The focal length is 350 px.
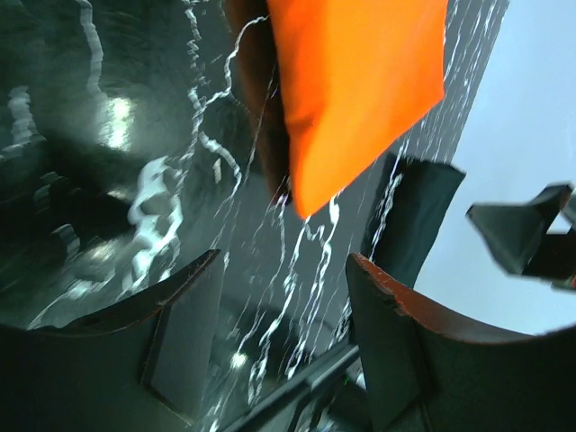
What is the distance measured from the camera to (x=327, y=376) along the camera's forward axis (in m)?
0.434

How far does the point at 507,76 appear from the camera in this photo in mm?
596

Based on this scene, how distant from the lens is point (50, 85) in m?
0.105

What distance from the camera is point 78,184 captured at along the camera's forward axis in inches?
4.77

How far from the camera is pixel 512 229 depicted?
11.81 inches

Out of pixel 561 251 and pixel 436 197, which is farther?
pixel 436 197

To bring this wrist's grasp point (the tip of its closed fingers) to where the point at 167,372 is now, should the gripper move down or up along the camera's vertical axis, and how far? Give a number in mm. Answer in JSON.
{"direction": "down", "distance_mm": 18}

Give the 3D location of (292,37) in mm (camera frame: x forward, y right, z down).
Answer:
(157, 2, -82)

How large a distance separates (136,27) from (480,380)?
0.137m

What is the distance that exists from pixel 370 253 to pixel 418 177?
10.9cm

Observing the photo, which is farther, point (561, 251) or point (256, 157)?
point (561, 251)

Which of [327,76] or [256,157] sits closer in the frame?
[327,76]

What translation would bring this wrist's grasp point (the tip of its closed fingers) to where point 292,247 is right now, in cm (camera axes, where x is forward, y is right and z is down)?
(10.9, 0.4, 0.2)

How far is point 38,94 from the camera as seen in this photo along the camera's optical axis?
0.103m

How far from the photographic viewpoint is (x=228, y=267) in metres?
0.206

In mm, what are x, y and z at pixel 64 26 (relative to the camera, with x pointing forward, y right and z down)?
(102, -66, -57)

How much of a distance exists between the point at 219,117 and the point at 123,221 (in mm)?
62

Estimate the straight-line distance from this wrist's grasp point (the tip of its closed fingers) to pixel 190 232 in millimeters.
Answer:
53

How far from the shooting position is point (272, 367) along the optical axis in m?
0.305

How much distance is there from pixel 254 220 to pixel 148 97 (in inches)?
3.85

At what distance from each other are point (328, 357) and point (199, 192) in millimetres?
331

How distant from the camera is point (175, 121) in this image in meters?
0.144

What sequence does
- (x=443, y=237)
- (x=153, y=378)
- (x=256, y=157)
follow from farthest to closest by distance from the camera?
(x=443, y=237) → (x=256, y=157) → (x=153, y=378)

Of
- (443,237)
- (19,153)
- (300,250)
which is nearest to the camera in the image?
(19,153)

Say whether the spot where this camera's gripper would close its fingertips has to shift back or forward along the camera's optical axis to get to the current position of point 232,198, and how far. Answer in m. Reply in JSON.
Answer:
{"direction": "forward", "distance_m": 0.039}

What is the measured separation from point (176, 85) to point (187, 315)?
0.091m

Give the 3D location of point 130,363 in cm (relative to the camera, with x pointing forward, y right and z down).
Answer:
(6.4, -2.9, 2.6)
